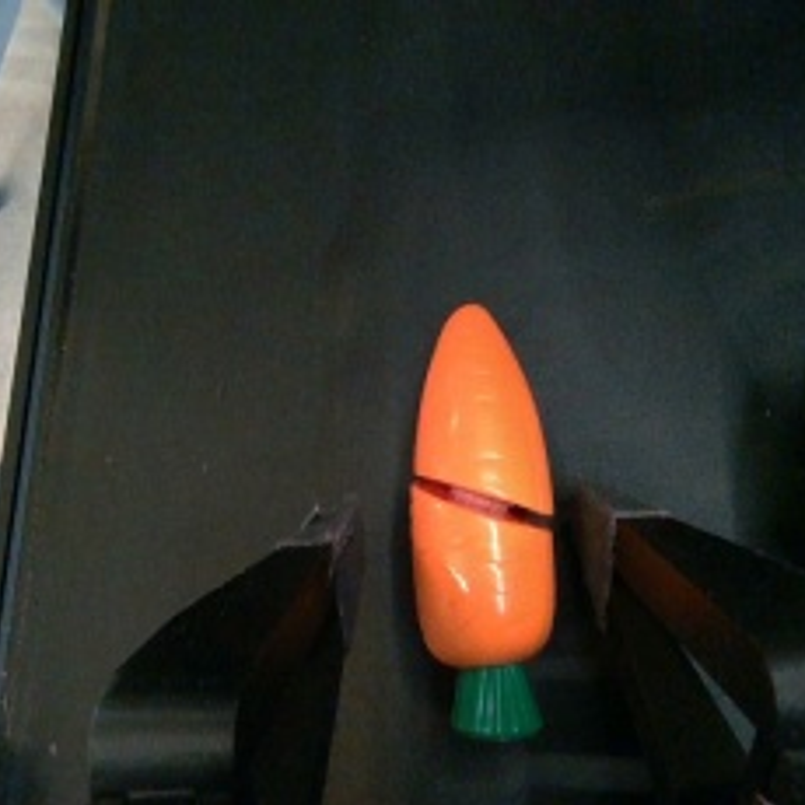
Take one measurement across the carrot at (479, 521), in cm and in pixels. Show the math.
Actual size ≈ 3.3 cm
Endpoints: (411, 521), (551, 521)
Size in pixels = 551 − 411 = 140 px
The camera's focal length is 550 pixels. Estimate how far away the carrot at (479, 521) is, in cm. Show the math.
Distance from the camera = focal length × actual size ÷ size in pixels = 550 × 3.3 ÷ 140 = 13.0 cm
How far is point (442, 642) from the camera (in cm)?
12.5
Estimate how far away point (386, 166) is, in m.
0.183
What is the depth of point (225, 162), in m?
0.193
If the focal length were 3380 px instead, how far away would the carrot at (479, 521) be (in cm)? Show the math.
Distance from the camera = focal length × actual size ÷ size in pixels = 3380 × 3.3 ÷ 140 = 79.7 cm
